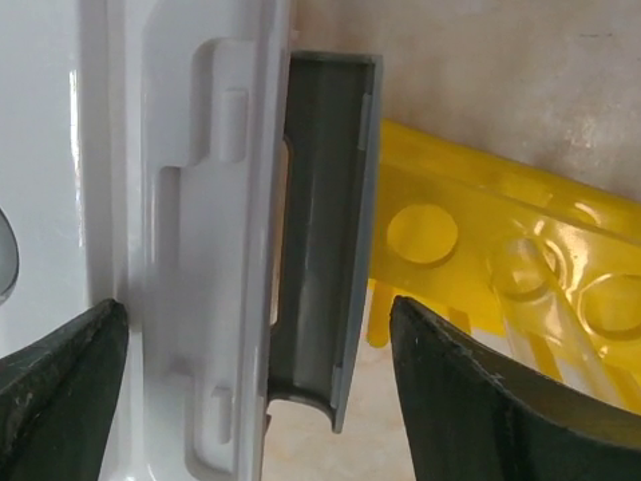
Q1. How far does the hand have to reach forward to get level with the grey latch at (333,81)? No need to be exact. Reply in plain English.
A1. In the pointing direction, the distance still to close between the jaws and the grey latch at (333,81) is 4 centimeters.

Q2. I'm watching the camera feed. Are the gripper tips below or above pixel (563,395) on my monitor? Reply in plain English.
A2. In the 2D image, the gripper tips are above pixel (563,395).

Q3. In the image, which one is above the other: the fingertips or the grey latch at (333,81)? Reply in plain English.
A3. In the image, the grey latch at (333,81) is above the fingertips.

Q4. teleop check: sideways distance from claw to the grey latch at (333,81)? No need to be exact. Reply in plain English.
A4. The left/right displacement of the grey latch at (333,81) relative to the tool tip is 2 centimeters right.

